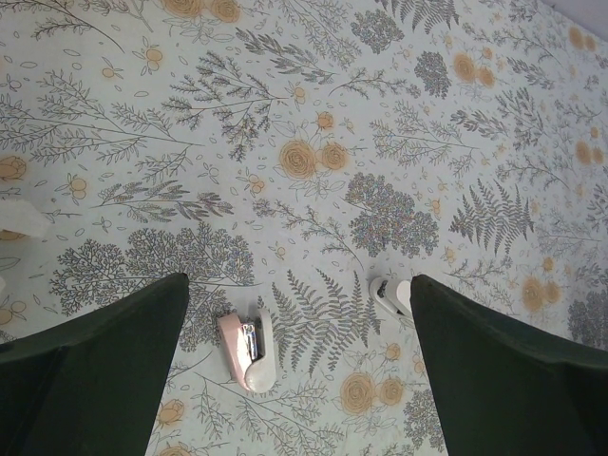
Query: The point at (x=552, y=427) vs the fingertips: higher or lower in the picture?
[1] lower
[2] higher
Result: 1
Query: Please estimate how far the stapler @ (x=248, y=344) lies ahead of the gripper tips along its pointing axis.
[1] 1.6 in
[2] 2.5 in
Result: 1
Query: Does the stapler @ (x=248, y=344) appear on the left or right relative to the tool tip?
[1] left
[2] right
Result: 1
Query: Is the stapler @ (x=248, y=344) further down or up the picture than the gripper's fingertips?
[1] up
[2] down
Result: 2
